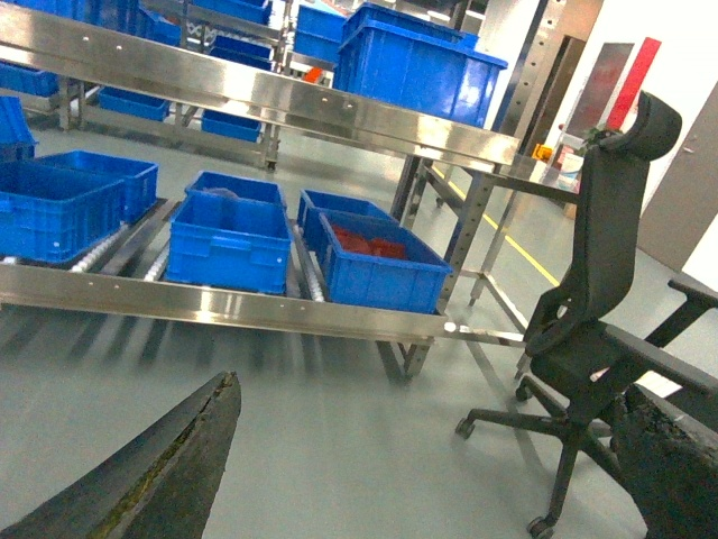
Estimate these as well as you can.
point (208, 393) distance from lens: 0.09 m
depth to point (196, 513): 0.08 m
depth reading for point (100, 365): 1.35 m
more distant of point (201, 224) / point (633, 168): point (201, 224)
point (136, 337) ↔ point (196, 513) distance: 1.62 m
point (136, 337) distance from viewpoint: 1.51 m
